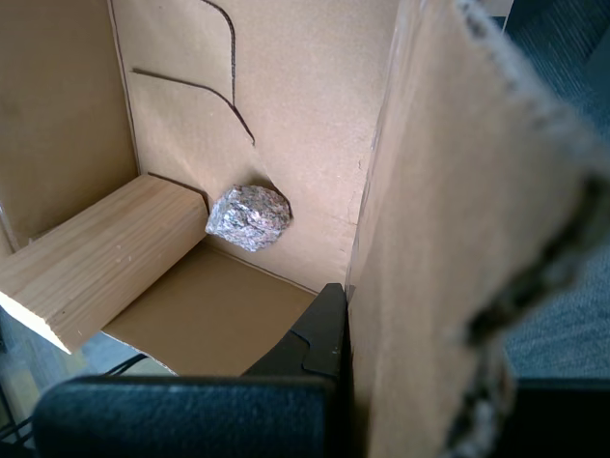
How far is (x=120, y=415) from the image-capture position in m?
0.032

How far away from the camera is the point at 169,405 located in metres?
0.032

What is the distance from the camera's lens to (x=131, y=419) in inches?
1.28

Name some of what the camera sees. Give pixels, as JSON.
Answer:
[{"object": "wooden block", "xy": [98, 264]}, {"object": "rock", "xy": [249, 216]}]

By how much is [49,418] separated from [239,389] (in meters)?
0.017

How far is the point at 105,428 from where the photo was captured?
33mm

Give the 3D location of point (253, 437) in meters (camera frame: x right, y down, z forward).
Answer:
(-0.005, 0.019, 0.033)

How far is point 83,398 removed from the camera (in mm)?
32

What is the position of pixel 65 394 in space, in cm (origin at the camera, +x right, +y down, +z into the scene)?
(-2.1, 1.4, 3.2)

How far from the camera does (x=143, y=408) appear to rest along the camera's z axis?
32mm

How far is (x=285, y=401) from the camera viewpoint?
0.032m

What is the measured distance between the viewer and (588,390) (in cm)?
3.3
